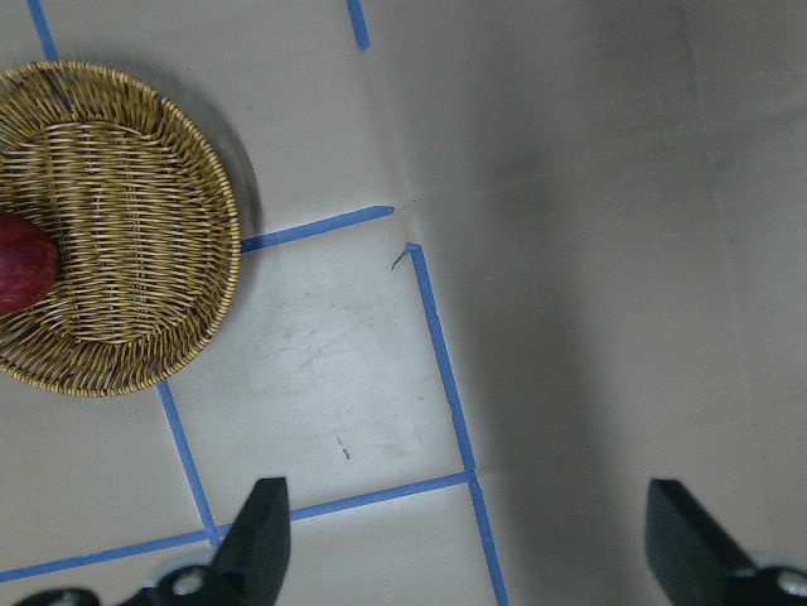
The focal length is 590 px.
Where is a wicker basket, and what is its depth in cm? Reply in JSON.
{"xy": [107, 167], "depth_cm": 46.0}
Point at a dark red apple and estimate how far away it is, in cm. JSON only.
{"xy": [29, 255], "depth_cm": 43.2}
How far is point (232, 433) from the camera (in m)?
0.505
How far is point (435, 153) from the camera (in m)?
0.456
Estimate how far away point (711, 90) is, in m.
0.440
